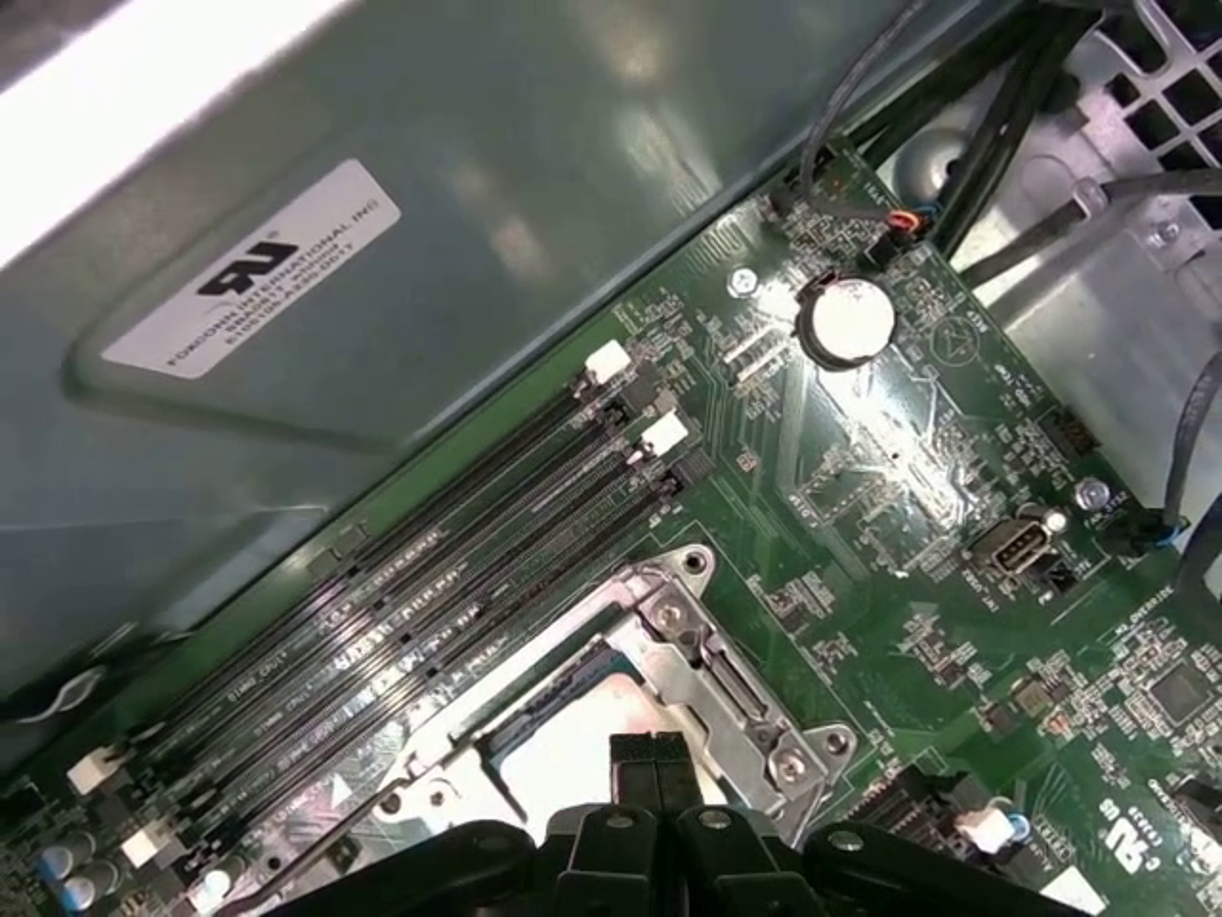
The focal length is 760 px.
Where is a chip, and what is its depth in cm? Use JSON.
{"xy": [1180, 688], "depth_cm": 18.4}
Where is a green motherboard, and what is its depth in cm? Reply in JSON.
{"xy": [846, 495], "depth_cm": 18.6}
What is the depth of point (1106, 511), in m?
0.186
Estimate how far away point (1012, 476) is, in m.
0.186
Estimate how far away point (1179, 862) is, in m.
0.184
